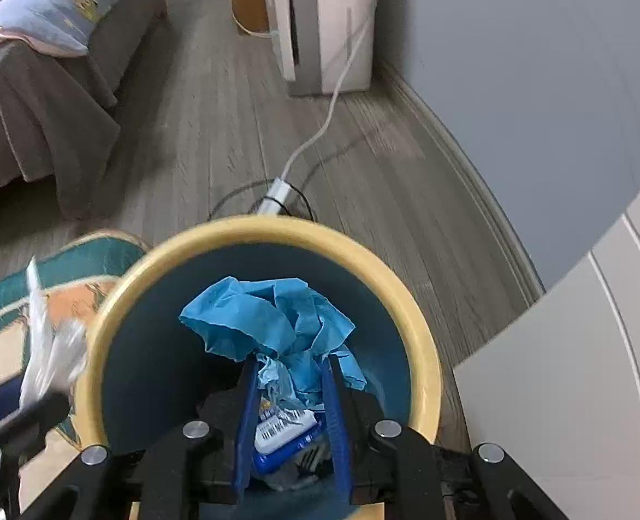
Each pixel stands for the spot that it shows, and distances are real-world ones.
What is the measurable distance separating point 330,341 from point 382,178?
1.902 ft

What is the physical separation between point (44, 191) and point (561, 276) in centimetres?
116.5

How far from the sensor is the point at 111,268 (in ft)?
0.92

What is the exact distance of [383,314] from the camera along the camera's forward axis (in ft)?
0.79

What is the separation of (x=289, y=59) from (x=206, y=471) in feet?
2.89

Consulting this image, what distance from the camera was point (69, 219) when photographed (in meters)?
0.62

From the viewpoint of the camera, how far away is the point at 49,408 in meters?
0.10

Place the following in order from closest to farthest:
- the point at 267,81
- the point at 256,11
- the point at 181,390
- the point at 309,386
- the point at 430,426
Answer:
1. the point at 309,386
2. the point at 430,426
3. the point at 181,390
4. the point at 267,81
5. the point at 256,11

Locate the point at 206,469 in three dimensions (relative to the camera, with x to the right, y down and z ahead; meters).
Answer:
(-0.025, 0.046, 0.061)

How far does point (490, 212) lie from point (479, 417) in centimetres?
34.9

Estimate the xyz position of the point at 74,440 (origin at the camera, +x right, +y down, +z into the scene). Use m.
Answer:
(-0.190, 0.138, 0.181)

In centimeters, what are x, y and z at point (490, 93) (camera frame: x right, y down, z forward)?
(28.6, -28.0, 45.9)

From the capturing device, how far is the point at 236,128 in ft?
2.50

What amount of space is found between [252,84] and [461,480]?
1031 mm

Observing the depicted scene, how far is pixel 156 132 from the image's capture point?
0.78 metres

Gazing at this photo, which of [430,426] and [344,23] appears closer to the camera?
[430,426]

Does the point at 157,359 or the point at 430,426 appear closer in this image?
the point at 430,426

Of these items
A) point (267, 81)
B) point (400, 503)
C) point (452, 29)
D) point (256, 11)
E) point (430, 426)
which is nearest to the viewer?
point (400, 503)

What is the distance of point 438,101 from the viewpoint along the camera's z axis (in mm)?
634

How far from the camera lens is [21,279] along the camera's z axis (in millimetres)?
257

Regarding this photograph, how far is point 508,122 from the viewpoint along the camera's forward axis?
17.25 inches

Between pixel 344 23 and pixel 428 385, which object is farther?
pixel 344 23

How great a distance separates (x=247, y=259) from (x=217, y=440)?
21.3cm
